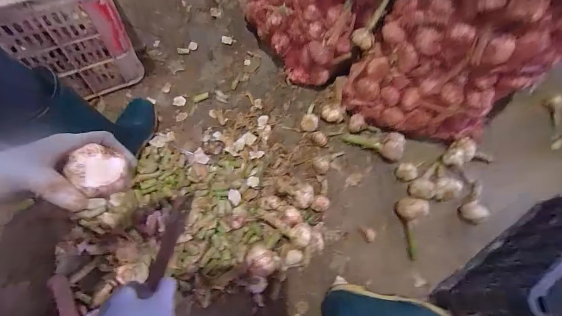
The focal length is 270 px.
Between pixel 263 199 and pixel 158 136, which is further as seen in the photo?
pixel 158 136

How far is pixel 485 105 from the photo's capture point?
60.1 cm

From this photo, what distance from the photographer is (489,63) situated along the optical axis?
20.87 inches

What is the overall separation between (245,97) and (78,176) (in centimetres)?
52.5

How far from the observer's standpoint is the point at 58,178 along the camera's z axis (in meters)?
0.248

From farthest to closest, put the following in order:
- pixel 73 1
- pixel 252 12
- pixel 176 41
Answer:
pixel 176 41, pixel 252 12, pixel 73 1

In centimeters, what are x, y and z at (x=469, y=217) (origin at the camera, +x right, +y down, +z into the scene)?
(42.9, 13.5, 62.8)

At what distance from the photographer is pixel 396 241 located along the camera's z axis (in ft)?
1.973

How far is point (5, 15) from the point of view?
455 mm

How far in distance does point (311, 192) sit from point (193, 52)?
53.3 cm

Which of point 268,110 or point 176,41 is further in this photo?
point 176,41

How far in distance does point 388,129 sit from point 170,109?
1.867 feet

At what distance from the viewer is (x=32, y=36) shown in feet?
1.652

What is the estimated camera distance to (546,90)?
105.7 cm

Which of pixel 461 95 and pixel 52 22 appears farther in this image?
pixel 461 95

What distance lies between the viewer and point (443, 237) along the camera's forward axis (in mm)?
638

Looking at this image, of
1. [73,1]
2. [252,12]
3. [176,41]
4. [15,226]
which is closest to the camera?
[73,1]

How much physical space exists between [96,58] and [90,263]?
1.448 feet

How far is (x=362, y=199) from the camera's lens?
2.166 feet

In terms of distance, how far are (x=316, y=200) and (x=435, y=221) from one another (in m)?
0.304

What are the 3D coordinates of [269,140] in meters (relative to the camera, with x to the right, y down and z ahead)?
(-0.029, -0.044, 0.688)

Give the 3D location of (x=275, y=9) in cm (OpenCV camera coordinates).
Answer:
(-1.4, -37.4, 68.1)

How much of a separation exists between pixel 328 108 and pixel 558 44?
442mm
